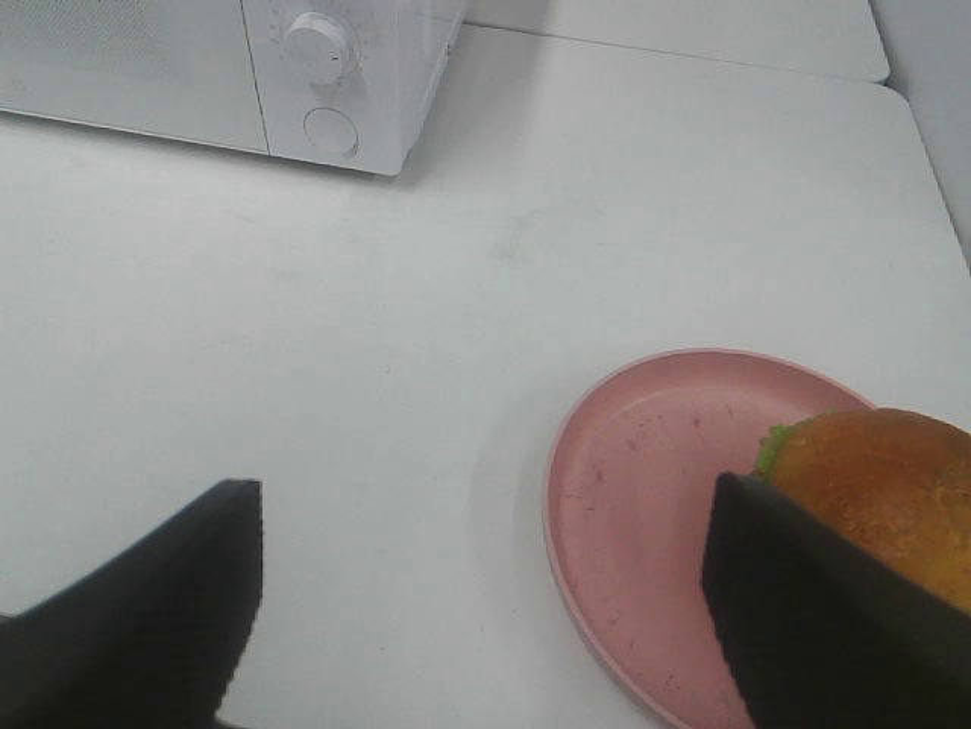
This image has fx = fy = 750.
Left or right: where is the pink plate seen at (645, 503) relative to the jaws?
Right.

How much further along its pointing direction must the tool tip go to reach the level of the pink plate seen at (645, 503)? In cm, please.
22.7cm.

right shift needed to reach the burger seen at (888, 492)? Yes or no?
Yes.

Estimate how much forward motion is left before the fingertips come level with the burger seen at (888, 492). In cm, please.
13.7cm.

